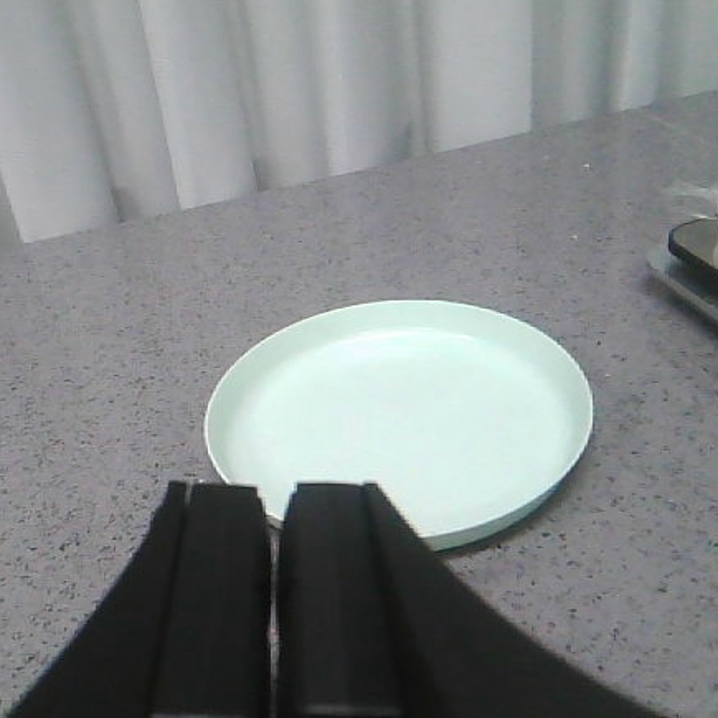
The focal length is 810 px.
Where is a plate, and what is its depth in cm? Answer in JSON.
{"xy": [446, 403], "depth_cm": 41.0}
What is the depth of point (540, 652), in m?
0.074
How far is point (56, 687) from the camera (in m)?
0.071
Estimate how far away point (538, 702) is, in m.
0.067
